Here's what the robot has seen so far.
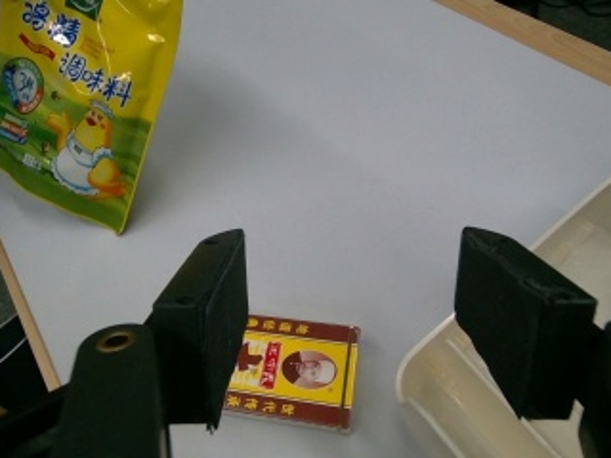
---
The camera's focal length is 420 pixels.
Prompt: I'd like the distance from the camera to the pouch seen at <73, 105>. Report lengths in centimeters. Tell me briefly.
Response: Roughly 32.6 centimetres from the viewpoint.

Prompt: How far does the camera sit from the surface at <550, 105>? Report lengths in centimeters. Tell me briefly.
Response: 36.5 centimetres, roughly.

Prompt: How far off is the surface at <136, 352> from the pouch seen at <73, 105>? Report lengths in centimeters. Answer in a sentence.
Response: I'd say 32.6 centimetres.

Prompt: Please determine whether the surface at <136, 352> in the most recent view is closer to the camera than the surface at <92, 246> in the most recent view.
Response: Yes.

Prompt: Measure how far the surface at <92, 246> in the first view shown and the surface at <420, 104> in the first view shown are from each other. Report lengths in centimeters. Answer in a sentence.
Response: It comes to 31.4 centimetres.

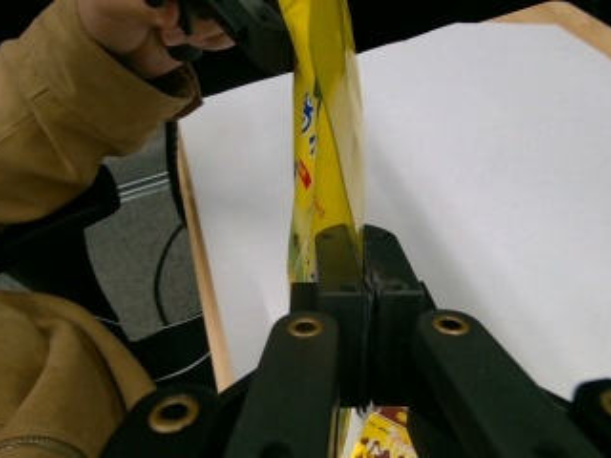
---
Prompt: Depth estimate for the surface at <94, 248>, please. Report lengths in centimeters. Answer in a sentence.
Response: The depth is 125.9 centimetres.

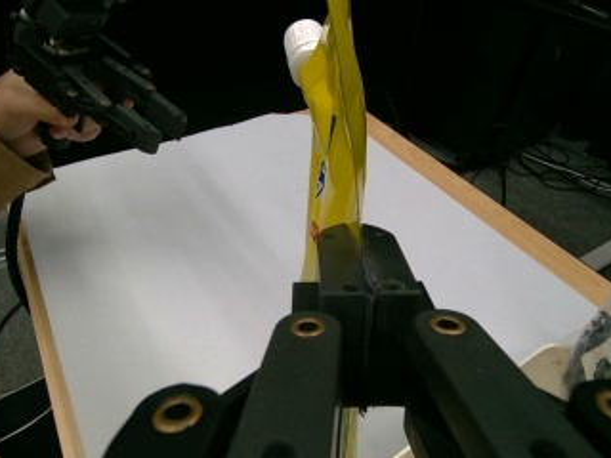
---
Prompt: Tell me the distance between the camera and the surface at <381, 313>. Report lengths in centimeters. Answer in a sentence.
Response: The surface at <381, 313> sits about 7.8 centimetres away.

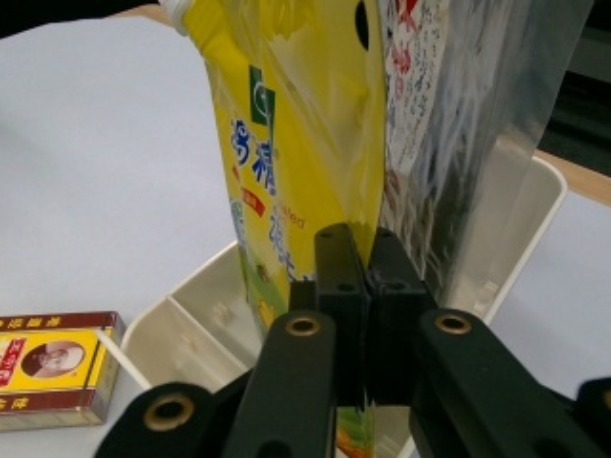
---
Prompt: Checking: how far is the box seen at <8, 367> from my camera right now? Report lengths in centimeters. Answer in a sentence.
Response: That's 22.7 centimetres.

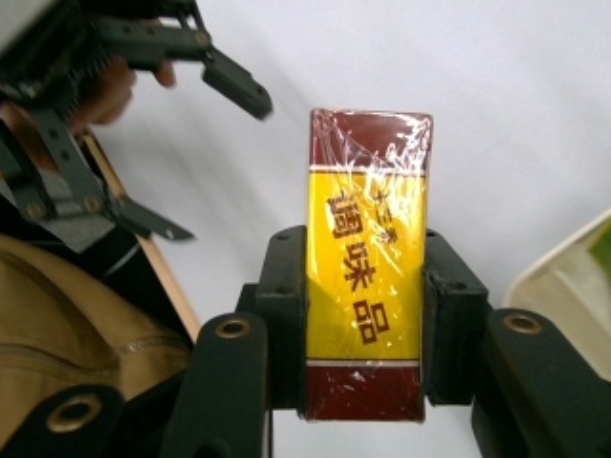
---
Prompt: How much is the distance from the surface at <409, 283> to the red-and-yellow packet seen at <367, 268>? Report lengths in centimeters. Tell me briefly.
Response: Roughly 0.9 centimetres.

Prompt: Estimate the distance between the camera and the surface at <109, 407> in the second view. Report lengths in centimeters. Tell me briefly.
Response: 32.4 centimetres.

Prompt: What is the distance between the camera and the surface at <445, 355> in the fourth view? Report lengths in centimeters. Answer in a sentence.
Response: I'd estimate 6.2 centimetres.

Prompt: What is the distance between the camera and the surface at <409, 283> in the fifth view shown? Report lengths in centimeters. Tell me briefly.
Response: 8.3 centimetres, roughly.

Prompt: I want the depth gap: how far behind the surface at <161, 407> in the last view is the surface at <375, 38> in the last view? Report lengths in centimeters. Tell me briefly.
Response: Around 28.1 centimetres, I think.

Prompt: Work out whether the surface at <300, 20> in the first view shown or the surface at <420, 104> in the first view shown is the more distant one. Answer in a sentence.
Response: The surface at <300, 20> in the first view shown is further.

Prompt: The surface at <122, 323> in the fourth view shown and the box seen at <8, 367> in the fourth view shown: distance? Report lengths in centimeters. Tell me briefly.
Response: 6.0 centimetres or so.

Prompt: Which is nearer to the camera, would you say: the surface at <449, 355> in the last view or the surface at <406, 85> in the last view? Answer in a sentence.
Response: The surface at <449, 355> in the last view sits closer.

